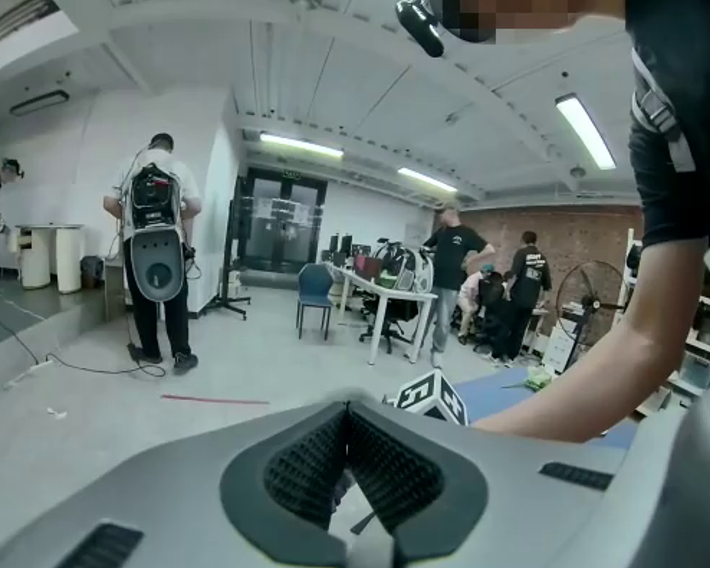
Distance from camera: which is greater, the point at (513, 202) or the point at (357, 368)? the point at (513, 202)
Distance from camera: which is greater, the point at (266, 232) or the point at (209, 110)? the point at (266, 232)
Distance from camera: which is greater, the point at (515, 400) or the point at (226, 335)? the point at (226, 335)
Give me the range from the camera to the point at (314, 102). 2.23m
